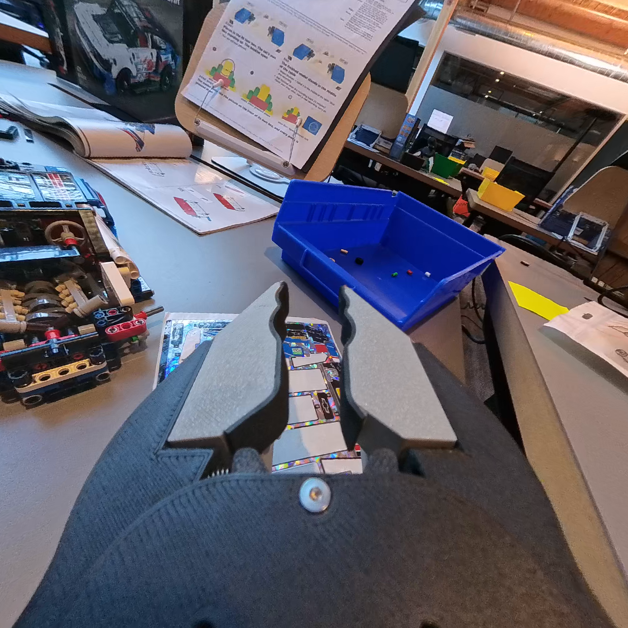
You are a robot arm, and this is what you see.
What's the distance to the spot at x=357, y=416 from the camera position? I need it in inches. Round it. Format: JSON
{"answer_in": 3}
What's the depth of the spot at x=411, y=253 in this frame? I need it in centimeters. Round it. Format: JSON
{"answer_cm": 51}
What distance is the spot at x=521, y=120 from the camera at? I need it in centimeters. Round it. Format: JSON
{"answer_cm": 468}
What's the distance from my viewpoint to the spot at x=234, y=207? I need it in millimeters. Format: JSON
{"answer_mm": 448}
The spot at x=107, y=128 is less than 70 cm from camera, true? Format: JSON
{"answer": true}
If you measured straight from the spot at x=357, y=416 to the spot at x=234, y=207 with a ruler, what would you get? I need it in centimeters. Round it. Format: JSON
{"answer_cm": 46}
